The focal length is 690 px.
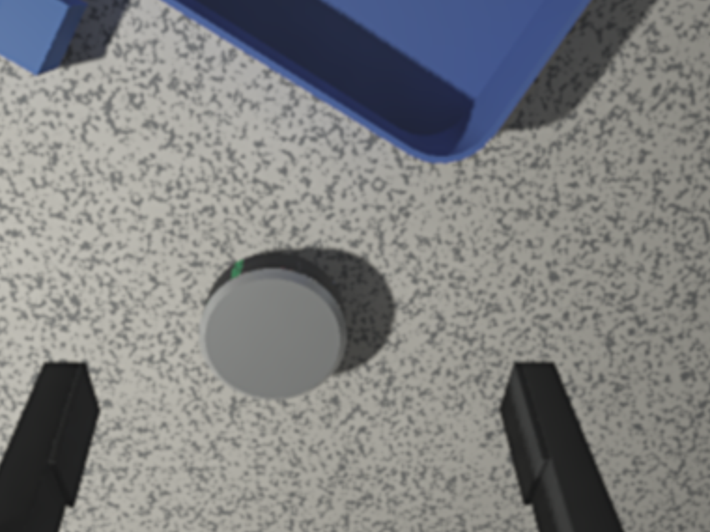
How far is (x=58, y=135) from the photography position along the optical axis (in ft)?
1.23

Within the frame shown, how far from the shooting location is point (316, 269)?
1.325 feet

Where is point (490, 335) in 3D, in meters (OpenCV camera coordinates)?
(0.085, 0.043, 0.443)

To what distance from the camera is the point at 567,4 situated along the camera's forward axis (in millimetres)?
331

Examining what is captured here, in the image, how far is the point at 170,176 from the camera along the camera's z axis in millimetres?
389

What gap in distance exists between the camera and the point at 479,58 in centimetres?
37.3

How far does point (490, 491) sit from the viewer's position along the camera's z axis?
49.1 cm

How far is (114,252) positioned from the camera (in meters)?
0.40

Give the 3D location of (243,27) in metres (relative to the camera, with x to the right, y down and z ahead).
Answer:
(-0.059, -0.126, 0.358)

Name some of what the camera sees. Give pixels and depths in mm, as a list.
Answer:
- can (273, 327): 391 mm
- block (32, 23): 324 mm

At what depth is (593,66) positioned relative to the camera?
1.254 ft
